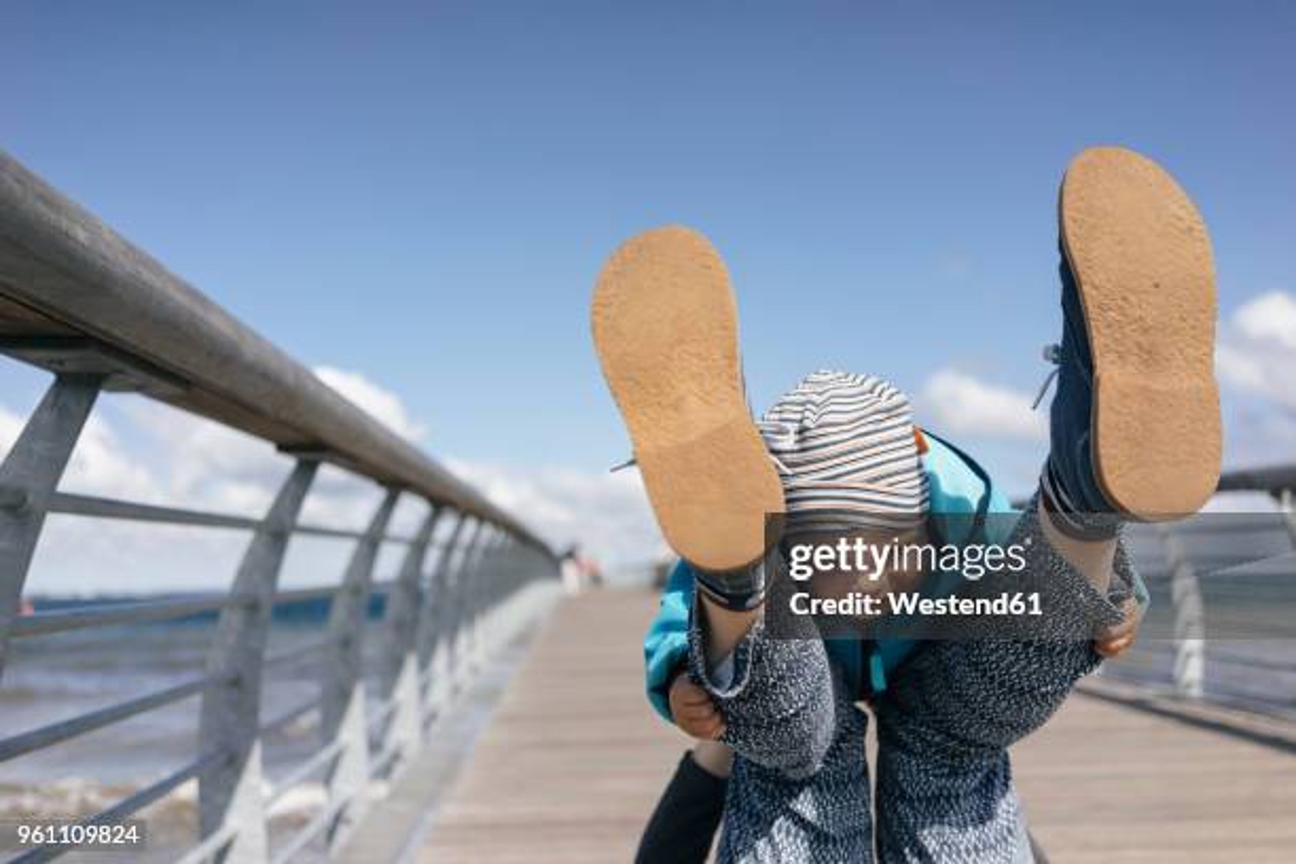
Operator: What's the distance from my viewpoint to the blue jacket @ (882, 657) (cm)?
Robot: It's roughly 160.6 cm from the lens.
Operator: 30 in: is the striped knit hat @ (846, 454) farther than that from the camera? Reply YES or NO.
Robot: YES
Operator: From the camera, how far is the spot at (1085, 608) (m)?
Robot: 1.427 m, roughly.
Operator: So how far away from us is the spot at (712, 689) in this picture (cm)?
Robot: 144.9 cm or so.
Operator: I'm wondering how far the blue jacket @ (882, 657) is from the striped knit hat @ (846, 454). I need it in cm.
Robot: Roughly 19.1 cm.
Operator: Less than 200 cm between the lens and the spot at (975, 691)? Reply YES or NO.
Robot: YES
